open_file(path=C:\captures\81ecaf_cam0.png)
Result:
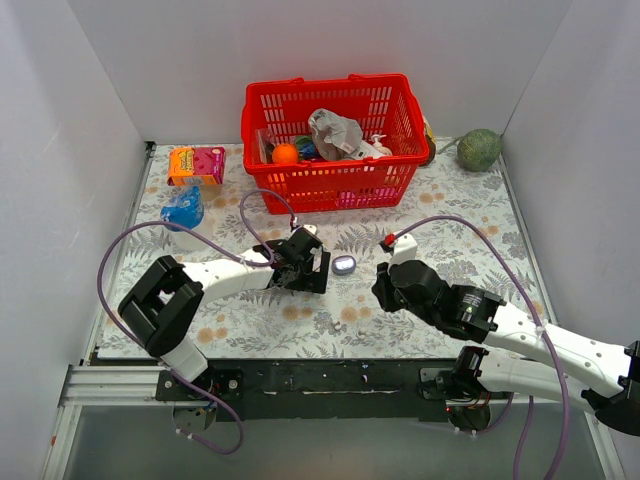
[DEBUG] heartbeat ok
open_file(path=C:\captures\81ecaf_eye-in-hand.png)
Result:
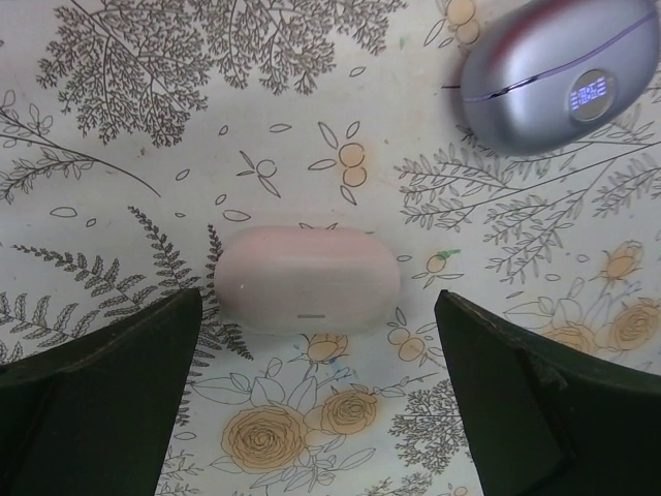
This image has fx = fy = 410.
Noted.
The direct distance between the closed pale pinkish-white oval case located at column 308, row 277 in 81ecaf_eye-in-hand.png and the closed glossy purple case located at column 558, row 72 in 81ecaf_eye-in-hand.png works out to 0.101 meters.
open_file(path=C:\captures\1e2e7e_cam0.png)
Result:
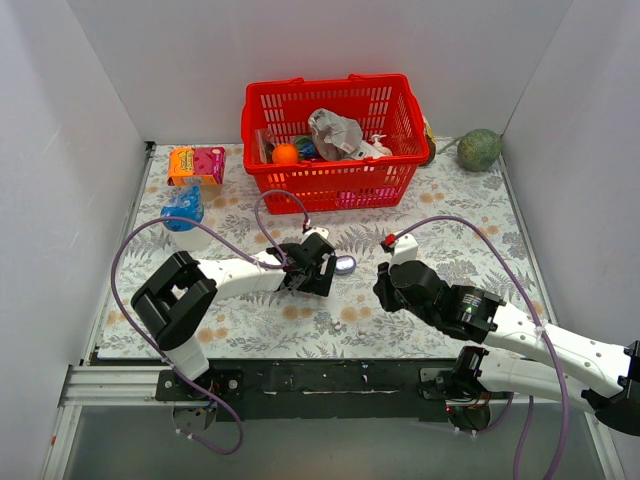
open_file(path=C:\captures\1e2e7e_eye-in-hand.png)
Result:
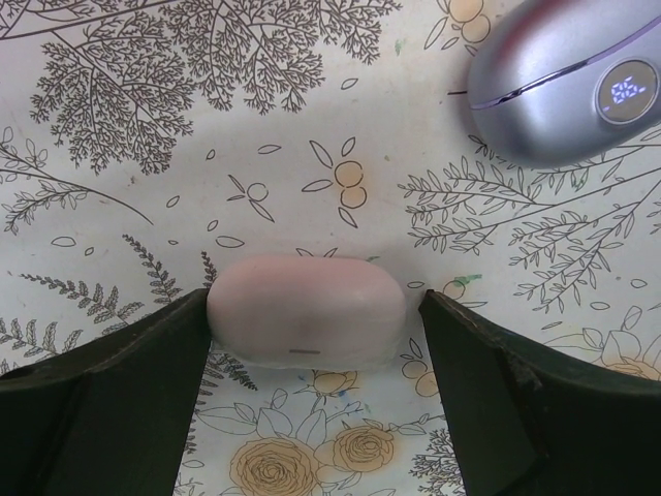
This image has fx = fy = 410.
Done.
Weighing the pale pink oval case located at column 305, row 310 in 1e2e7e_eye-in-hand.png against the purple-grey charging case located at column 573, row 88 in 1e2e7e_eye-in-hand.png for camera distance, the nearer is the purple-grey charging case.
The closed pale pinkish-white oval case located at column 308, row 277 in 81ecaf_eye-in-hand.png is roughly 0.038 meters across.
